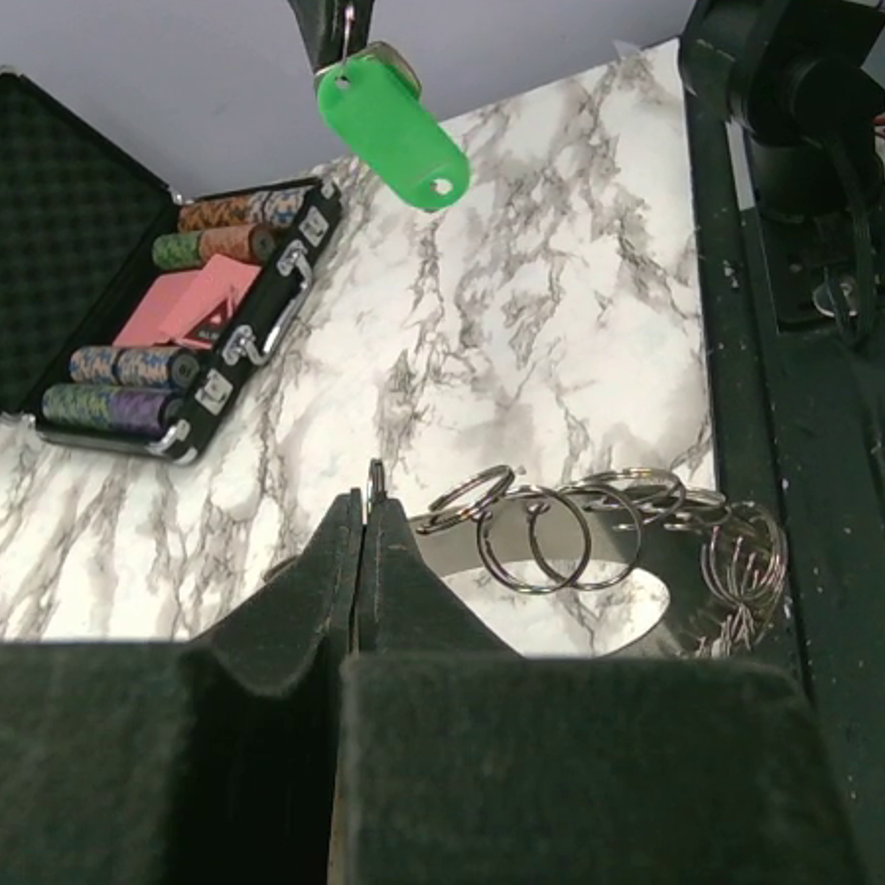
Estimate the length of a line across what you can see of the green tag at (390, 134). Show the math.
Actual size ≈ 2.0 cm
Edges: (364, 161), (421, 104)
Size in the image = √((421 − 364)² + (161 − 104)²) = 81 px
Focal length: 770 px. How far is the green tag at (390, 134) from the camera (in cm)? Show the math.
Distance from the camera = focal length × actual size ÷ size in the image = 770 × 2.0 ÷ 81 = 19.0 cm
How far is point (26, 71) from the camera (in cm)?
81.9
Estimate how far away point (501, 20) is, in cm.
70.6
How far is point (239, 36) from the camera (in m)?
0.755
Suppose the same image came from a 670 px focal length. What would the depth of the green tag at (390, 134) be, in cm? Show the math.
Distance from the camera = focal length × actual size ÷ size in the image = 670 × 2.0 ÷ 81 = 16.5 cm
